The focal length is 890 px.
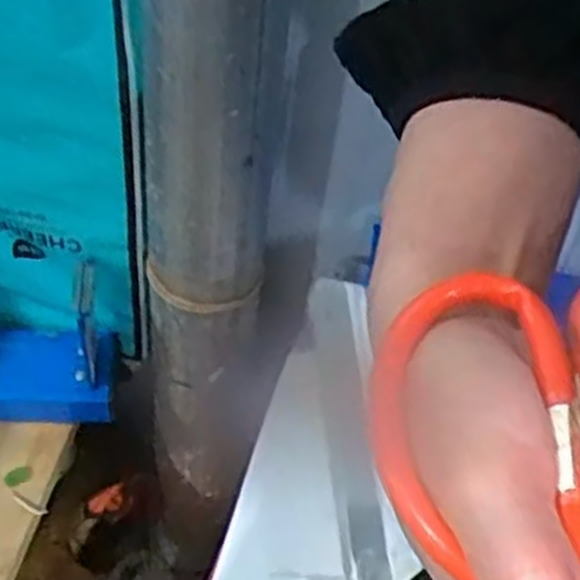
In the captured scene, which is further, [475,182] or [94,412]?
[94,412]

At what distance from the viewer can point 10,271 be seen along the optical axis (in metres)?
0.609

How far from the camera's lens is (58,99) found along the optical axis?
471mm

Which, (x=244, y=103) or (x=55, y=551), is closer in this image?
(x=244, y=103)

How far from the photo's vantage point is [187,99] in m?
0.446

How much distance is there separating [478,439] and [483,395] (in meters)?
0.012

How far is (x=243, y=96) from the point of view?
1.454 feet

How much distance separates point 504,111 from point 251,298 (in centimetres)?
32.6

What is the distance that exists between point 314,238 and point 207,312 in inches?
4.79

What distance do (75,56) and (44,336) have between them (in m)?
0.247

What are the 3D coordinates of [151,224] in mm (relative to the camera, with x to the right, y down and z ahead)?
(-84, -39, 538)

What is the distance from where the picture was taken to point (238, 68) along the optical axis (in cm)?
43.0

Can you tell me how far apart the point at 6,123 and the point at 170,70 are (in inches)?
4.53

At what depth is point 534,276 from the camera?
0.275m

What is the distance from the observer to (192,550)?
87.8cm

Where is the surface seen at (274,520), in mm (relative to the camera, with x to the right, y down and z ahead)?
(-10, 139, 534)

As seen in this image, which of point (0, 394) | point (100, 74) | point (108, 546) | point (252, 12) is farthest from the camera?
point (108, 546)

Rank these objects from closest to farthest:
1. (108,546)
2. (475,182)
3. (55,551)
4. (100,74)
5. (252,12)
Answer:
1. (475,182)
2. (252,12)
3. (100,74)
4. (55,551)
5. (108,546)

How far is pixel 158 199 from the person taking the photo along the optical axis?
513 millimetres

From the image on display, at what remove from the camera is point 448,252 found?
26.2 cm

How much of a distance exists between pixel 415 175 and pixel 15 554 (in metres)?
0.403

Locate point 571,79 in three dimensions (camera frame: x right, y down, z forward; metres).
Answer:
(0.085, -0.063, 0.278)

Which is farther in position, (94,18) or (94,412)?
(94,412)
